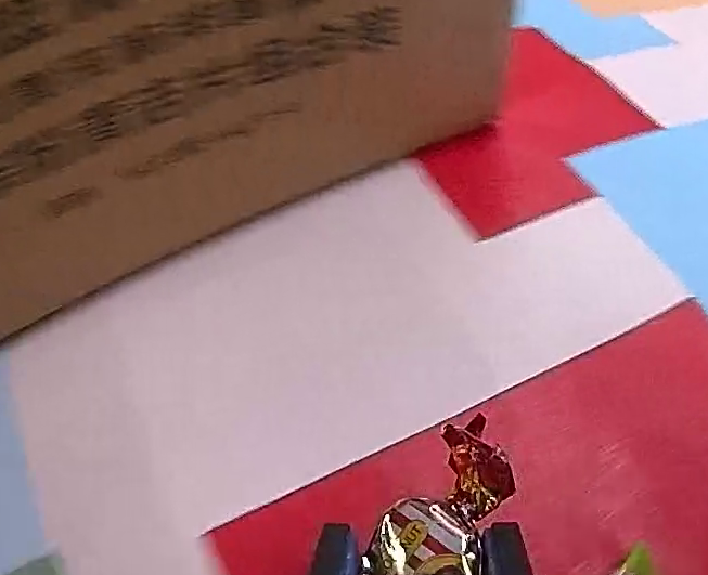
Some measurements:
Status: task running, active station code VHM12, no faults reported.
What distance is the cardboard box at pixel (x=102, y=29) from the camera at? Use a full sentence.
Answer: The range from the camera to the cardboard box at pixel (x=102, y=29) is 133 millimetres.
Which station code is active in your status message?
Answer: The active station code is VHM12.
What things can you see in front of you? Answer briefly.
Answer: Cardboard box, wrapped candy, colourful patterned surface, gripper fingertips
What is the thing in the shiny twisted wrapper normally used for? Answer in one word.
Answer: Eating
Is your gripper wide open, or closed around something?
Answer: Closed around something
